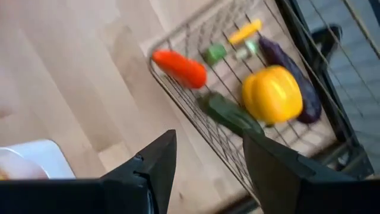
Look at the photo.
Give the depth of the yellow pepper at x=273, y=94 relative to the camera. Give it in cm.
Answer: 26.2
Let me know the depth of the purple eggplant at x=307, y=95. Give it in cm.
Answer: 29.8
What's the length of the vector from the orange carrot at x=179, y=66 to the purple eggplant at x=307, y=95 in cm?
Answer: 21.5
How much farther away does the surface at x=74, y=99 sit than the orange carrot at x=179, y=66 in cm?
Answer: 8.8
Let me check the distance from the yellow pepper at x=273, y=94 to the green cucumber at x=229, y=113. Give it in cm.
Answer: 7.0
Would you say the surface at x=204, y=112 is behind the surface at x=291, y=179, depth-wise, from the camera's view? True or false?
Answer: true
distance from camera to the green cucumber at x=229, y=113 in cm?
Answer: 30.0
